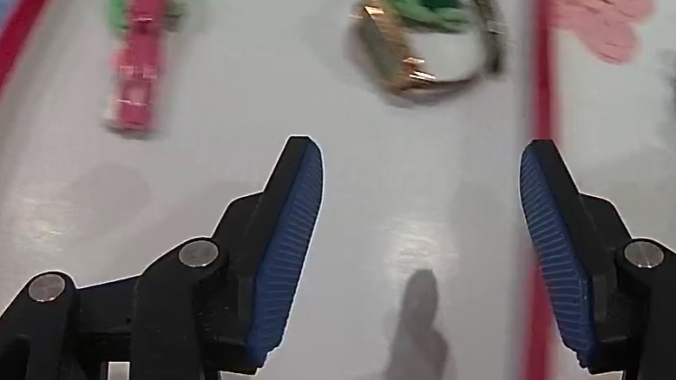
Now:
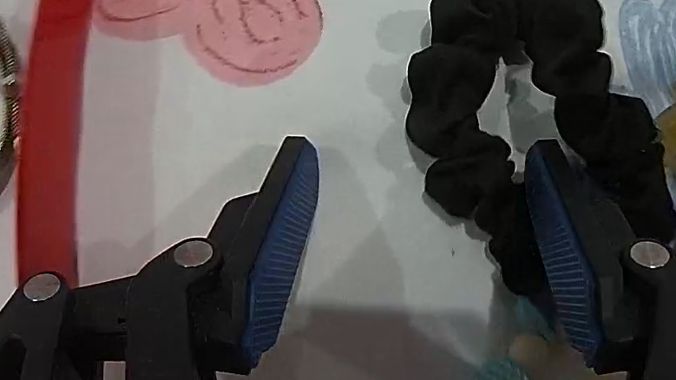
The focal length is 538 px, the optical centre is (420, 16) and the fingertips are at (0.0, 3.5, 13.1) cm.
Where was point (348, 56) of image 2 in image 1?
[650, 63]
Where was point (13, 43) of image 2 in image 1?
[501, 11]
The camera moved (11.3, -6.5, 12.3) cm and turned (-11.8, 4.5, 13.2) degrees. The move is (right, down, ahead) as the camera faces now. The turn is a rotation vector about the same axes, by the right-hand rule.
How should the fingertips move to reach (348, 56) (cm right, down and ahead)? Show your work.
Same point in image 1: (650, 63)
Lens distortion: too large to triangulate
Estimated depth: about 13.8 cm
Right of the camera = (x - centre x) * depth / focal length = (348 - 420) * 13.8 / 538 = -1.8 cm
Down from the camera = (y - centre y) * depth / focal length = (56 - 16) * 13.8 / 538 = 1.0 cm
From the fingertips = (right, down, depth) - fingertips = (-1.8, 1.0, 13.8) - (0.0, 3.5, 13.1) = (-1.8, -2.5, 0.7) cm
Between the fingers? no
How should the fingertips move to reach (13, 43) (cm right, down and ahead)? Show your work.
Same point in image 1: (501, 11)
Lens distortion: too large to triangulate
Estimated depth: about 12.0 cm
Right of the camera: about -11.5 cm
Down from the camera: about 0.8 cm
From the fingertips = (right, down, depth) - fingertips = (-11.5, 0.8, 12.0) - (0.0, 3.5, 13.1) = (-11.5, -2.7, -1.1) cm
Between the fingers? no
